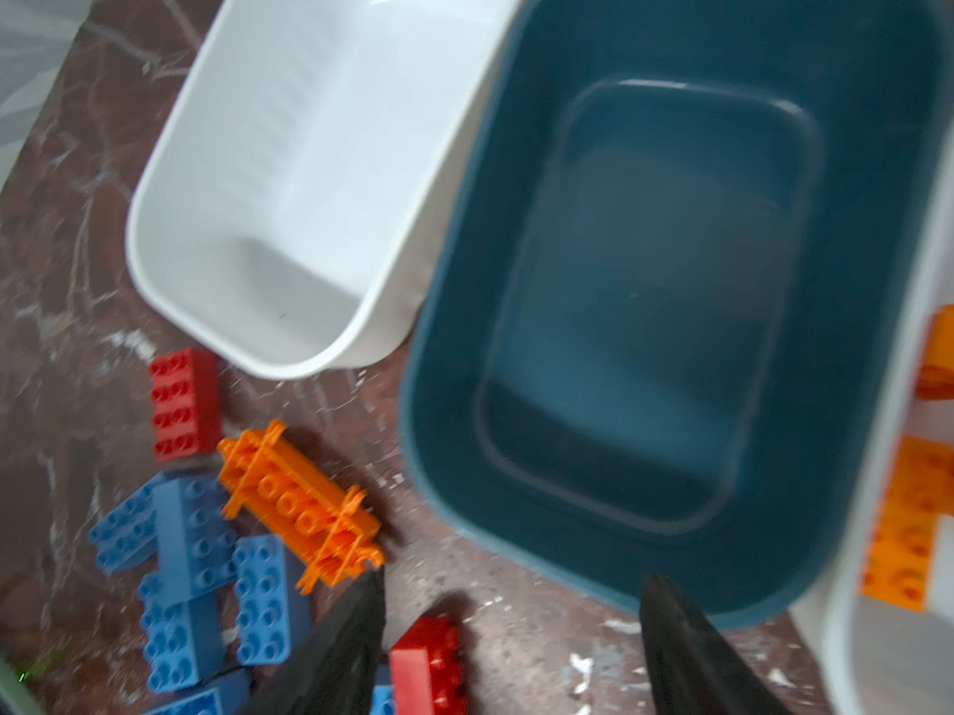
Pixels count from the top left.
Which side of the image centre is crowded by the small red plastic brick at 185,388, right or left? left
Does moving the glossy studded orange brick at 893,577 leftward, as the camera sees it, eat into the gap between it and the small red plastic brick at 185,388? yes
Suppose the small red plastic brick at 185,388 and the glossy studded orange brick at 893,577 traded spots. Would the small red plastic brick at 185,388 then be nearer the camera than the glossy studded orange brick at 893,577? yes
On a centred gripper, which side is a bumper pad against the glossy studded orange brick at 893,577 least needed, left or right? left
